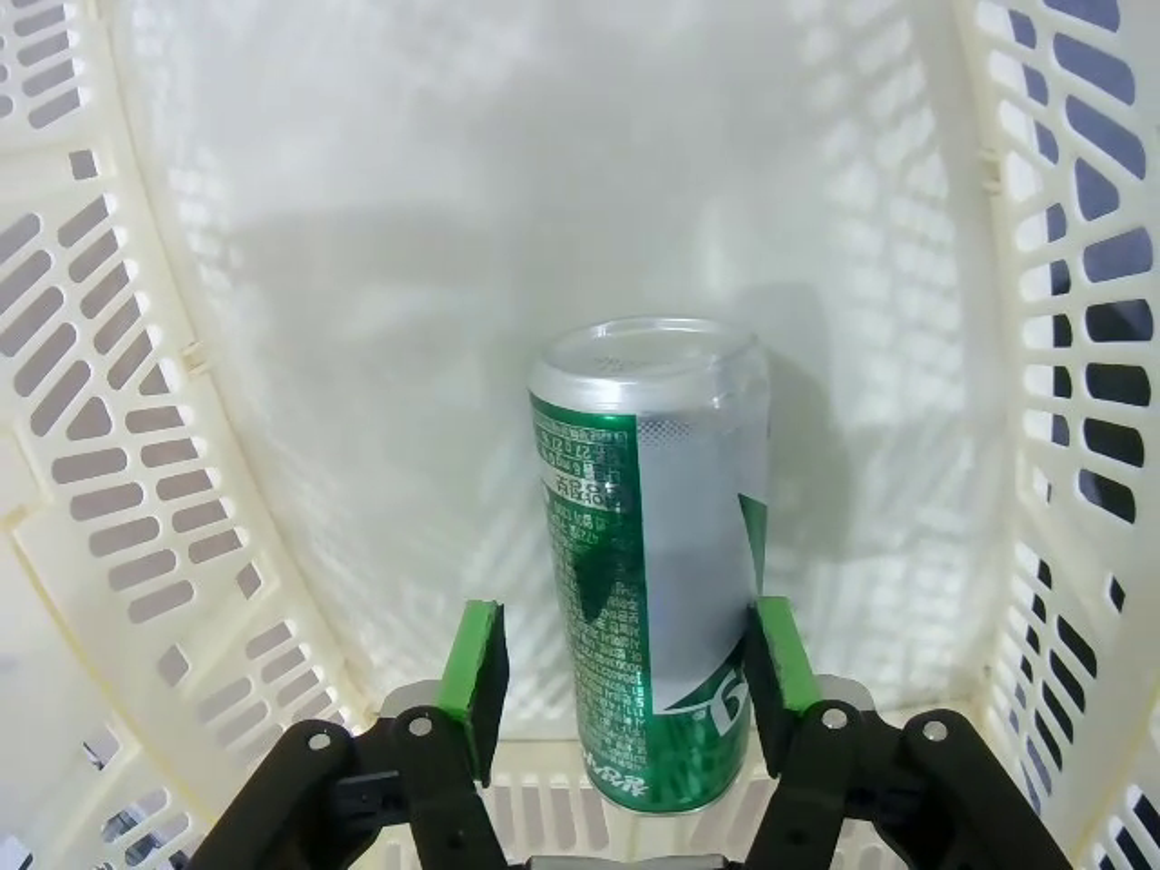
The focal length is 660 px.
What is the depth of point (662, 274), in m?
0.157
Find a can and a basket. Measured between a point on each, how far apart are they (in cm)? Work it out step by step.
Can: at (649, 406), depth ≈ 12.0 cm
Basket: at (299, 227), depth ≈ 16.8 cm
Offset across the image ≈ 10.7 cm
Depth offset = 16.8 − 12.0 = 4.8 cm
Straight-line distance = √(offset across the image² + depth offset²) = √(10.7² + 4.8²) = 11.7 cm
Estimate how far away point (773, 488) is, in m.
0.176
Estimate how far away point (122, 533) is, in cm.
15.2
